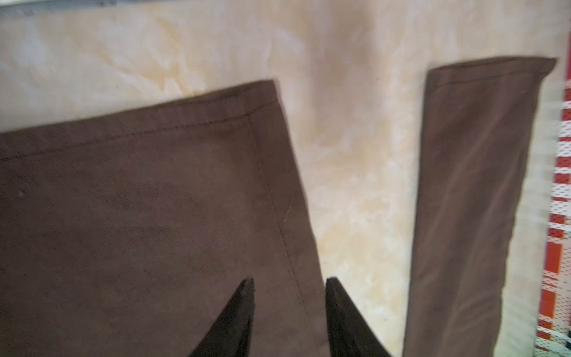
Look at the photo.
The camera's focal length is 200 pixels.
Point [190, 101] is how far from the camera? 13.5 cm
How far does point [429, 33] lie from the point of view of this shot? 19.2 cm
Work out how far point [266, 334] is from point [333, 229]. 11.2 cm
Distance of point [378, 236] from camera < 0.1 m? no
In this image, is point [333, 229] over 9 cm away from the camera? yes
